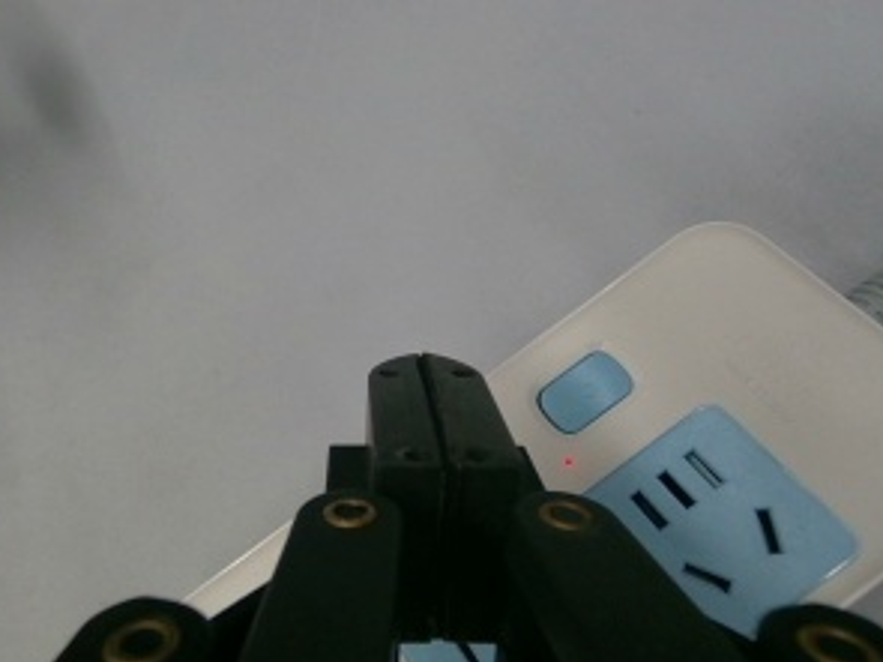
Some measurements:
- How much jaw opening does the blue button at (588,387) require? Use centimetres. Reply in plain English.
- 1.1 cm wide.
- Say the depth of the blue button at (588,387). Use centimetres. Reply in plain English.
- Around 13.2 cm.
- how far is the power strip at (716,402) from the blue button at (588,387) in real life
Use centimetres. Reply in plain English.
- Roughly 2.4 cm.
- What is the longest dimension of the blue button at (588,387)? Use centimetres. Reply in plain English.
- 1.8 cm end to end.
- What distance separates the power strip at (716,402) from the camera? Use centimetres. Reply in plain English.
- Estimated at 12.4 cm.
